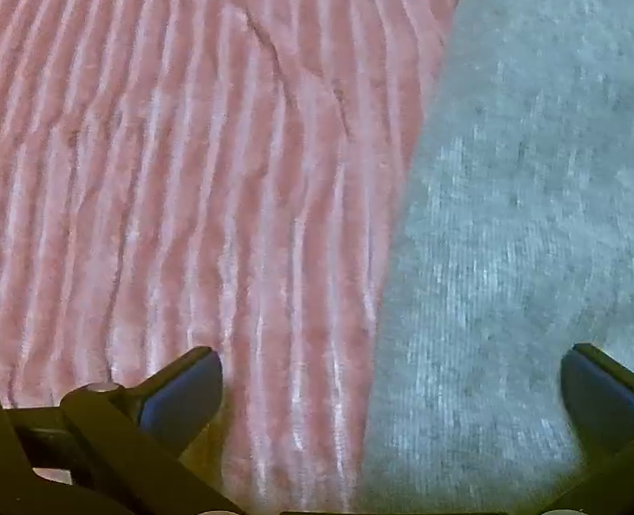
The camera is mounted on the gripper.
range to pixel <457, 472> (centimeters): 13.4
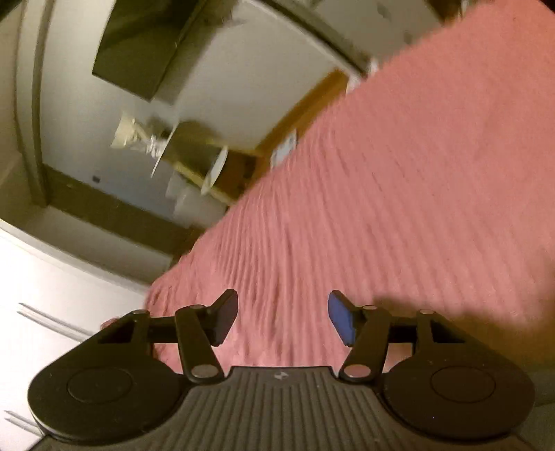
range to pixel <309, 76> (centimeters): 136.7
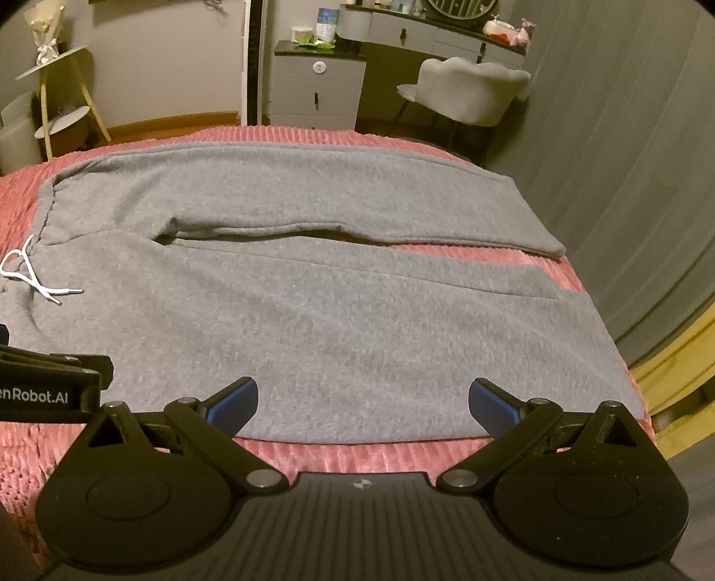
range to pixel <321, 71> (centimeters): 113.5
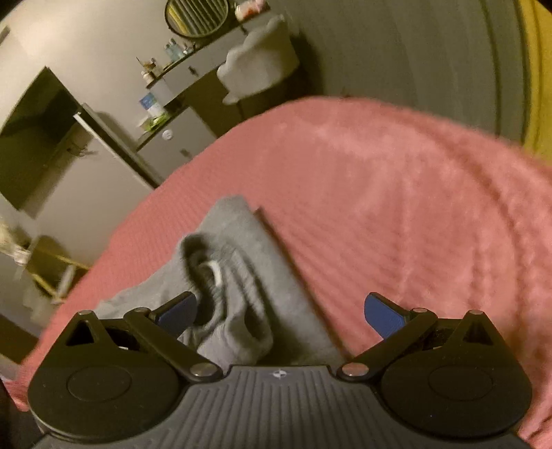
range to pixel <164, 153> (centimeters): 129.0
